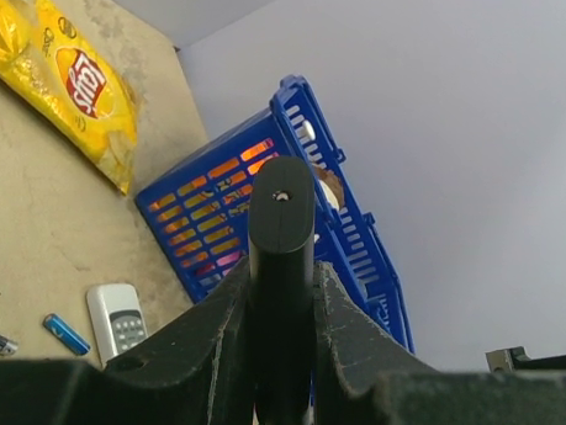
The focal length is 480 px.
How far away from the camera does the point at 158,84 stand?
741mm

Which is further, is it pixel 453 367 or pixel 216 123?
pixel 216 123

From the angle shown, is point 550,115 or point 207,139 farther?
point 207,139

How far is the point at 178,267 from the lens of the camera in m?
0.57

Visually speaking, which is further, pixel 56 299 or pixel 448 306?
pixel 448 306

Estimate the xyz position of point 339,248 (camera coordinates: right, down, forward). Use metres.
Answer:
(0.060, 0.038, 0.509)

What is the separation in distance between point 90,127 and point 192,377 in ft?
1.55

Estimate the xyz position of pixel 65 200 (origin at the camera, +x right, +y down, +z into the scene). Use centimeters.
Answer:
(-19.9, -1.2, 45.3)

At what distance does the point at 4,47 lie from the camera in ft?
1.33

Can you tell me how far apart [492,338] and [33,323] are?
669 millimetres

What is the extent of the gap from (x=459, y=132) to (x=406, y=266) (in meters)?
0.24

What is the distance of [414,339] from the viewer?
31.63 inches

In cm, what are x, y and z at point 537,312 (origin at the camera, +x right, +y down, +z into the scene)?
(40.5, 16.0, 74.7)

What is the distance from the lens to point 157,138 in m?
0.67

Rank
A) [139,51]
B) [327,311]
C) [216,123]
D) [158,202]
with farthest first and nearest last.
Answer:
[216,123] → [139,51] → [158,202] → [327,311]

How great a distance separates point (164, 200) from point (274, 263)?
47.0 centimetres

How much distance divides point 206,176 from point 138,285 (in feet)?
0.43

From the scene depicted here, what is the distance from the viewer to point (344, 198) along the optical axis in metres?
0.76

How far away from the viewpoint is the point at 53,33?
1.634 ft

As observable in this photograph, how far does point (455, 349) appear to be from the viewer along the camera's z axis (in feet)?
2.57

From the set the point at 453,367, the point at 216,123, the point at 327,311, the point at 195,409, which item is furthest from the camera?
the point at 216,123

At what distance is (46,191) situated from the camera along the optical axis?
43.4 cm

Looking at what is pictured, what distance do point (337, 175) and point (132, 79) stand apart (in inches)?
12.97
